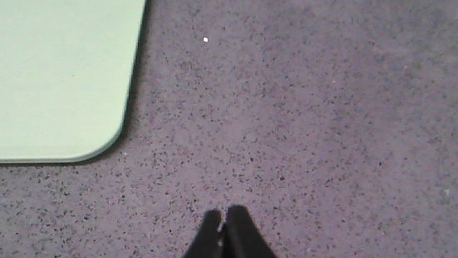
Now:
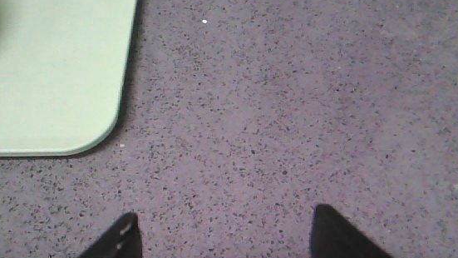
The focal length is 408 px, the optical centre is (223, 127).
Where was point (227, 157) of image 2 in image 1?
[227, 164]
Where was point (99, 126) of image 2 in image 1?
[104, 135]
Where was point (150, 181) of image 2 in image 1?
[153, 186]
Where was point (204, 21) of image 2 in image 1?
[205, 39]
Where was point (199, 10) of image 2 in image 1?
[201, 29]
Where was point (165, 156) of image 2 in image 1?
[168, 163]
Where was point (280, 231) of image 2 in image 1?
[278, 234]
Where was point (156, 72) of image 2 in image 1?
[159, 86]
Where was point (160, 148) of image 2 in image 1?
[163, 156]
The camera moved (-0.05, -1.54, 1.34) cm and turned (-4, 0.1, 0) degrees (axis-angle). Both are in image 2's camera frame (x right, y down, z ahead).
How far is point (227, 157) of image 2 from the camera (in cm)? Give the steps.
Same point in image 1: (227, 164)
Lens distortion: small
Corrected for the turn = (227, 164) rotated by (4, -0.1, 0) degrees = (226, 135)
Parallax in y = 135 - 157 = -22 px
Pixels from centre = 135 - 127 = 8 px
Depth = (focal length · move down - pixels from centre · move ahead) / parallax = (408 · (-1.54) - 8 · 1.34) / (-22) = (-628.32 - 10.72) / (-22) = -639.04 / (-22) = 29.0 cm
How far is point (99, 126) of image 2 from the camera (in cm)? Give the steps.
Same point in image 1: (104, 135)
Lens distortion: small
Corrected for the turn = (104, 135) rotated by (4, -0.1, 0) degrees = (103, 106)
Parallax in y = 106 - 126 = -20 px
Pixels from centre = 106 - 127 = -21 px
Depth = (focal length · move down - pixels from centre · move ahead) / parallax = (408 · (-1.54) - (-21) · 1.34) / (-20) = (-628.32 - (-28.14)) / (-20) = -600.18 / (-20) = 30.0 cm
